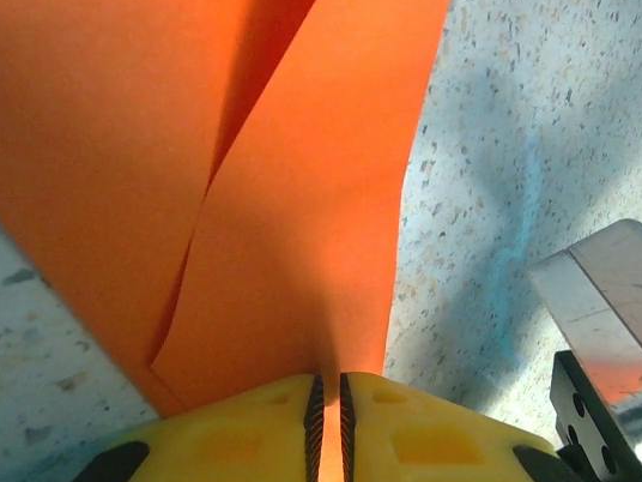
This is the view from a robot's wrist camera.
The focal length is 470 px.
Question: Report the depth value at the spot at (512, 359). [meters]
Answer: 0.180 meters

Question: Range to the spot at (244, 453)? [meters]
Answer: 0.066 meters

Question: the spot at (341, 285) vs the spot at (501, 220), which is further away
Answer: The spot at (501, 220)

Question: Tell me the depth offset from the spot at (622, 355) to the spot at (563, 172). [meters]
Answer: 0.081 meters

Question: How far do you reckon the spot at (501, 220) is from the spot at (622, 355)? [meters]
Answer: 0.064 meters

